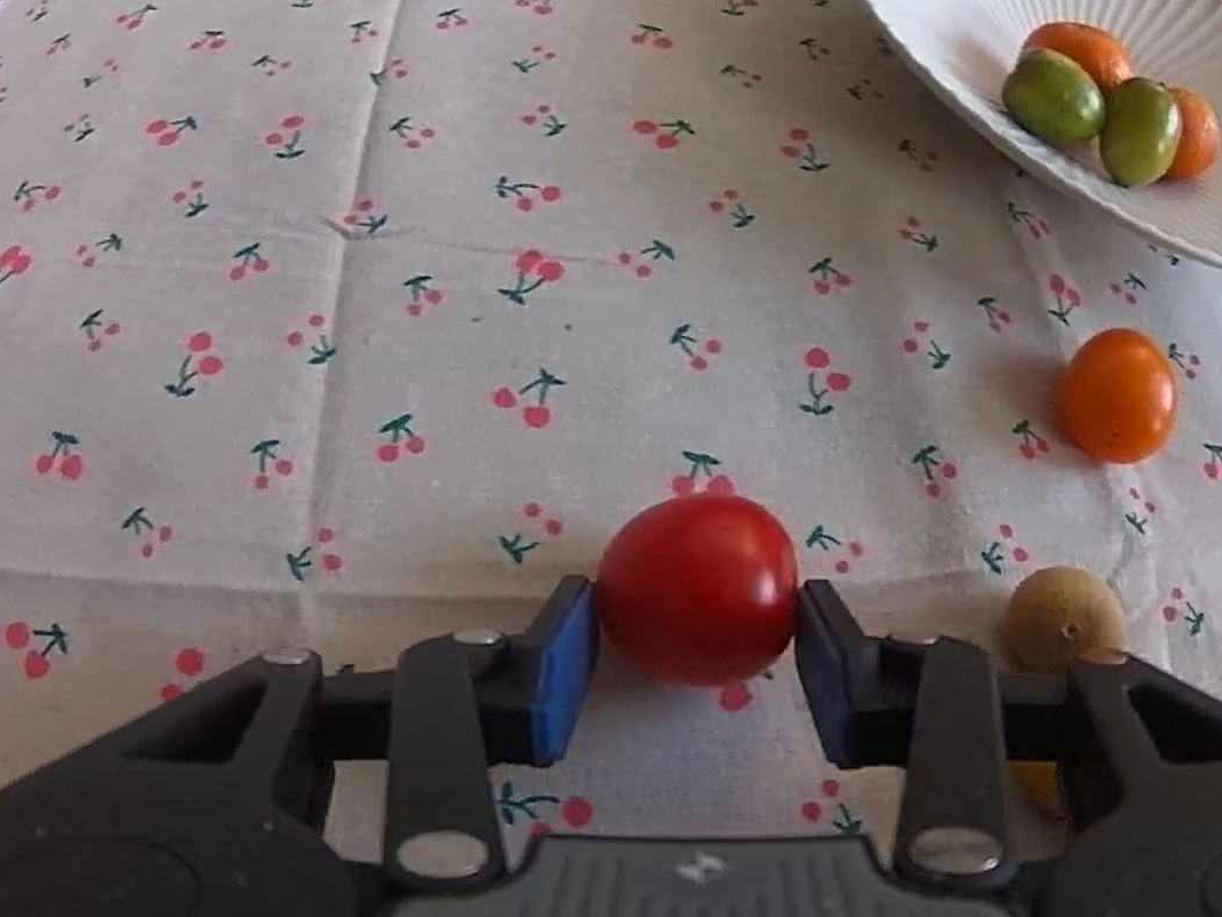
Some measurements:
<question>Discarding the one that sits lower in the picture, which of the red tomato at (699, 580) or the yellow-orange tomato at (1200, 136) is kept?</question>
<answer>The yellow-orange tomato</answer>
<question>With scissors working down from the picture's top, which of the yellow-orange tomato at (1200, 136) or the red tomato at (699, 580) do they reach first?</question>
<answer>The yellow-orange tomato</answer>
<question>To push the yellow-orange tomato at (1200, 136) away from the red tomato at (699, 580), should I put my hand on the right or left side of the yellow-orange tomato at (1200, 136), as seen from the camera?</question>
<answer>Left</answer>
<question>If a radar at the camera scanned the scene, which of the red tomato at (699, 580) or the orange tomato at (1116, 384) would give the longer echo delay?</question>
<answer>The orange tomato</answer>
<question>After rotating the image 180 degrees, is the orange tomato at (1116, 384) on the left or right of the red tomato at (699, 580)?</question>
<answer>Left</answer>
